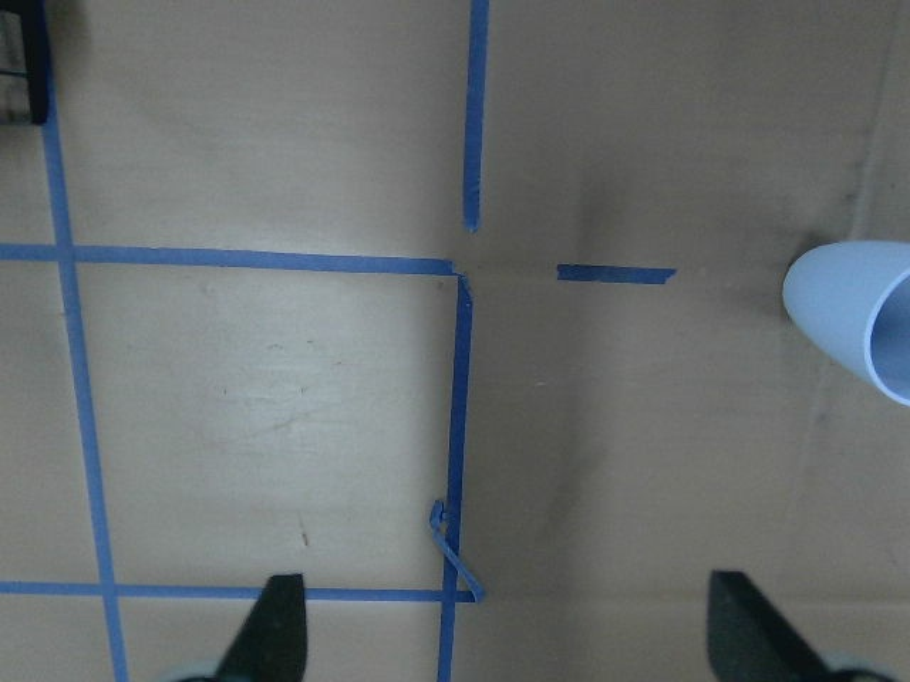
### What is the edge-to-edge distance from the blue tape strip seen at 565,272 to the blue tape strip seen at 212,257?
6.5 cm

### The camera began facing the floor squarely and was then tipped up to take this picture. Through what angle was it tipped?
17°

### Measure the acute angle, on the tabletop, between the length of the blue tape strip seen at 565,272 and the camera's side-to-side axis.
0°

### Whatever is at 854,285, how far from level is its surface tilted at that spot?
84°

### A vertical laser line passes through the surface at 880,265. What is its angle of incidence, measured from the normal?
84°

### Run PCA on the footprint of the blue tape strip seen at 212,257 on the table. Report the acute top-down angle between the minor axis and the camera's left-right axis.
83°

